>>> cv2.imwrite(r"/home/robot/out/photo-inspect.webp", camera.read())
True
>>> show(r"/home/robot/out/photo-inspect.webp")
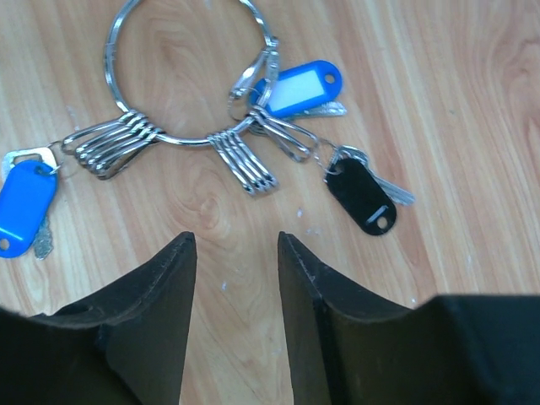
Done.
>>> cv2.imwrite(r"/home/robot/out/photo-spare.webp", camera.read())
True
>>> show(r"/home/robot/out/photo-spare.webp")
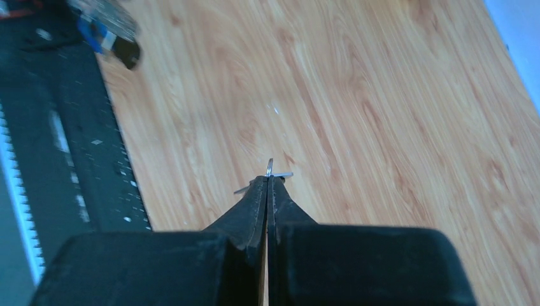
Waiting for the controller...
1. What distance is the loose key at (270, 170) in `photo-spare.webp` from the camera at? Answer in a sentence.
The camera is separated from the loose key at (270, 170) in `photo-spare.webp` by 37.9 cm.
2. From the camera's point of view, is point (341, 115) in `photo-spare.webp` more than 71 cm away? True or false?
False.
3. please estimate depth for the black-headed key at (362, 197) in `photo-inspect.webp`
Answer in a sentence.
The camera is separated from the black-headed key at (362, 197) in `photo-inspect.webp` by 19.6 cm.
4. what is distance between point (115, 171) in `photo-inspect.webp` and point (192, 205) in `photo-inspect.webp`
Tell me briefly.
Straight-line distance, point (115, 171) in `photo-inspect.webp` to point (192, 205) in `photo-inspect.webp`: 4.1 cm.
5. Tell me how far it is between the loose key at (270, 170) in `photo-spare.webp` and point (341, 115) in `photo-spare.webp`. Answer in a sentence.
The segment joining the loose key at (270, 170) in `photo-spare.webp` and point (341, 115) in `photo-spare.webp` has a length of 14.8 cm.
